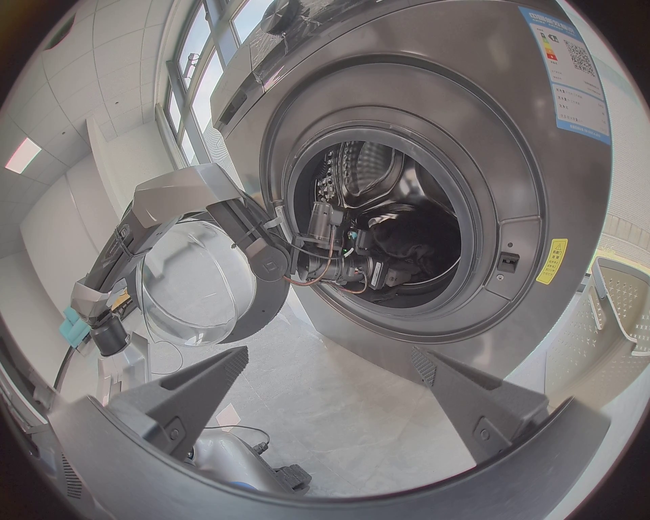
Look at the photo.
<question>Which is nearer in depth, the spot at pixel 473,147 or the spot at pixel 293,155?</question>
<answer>spot at pixel 473,147</answer>
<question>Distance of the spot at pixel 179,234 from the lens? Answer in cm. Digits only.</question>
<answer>27.1</answer>
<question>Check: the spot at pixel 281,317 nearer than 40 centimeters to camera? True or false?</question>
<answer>False</answer>
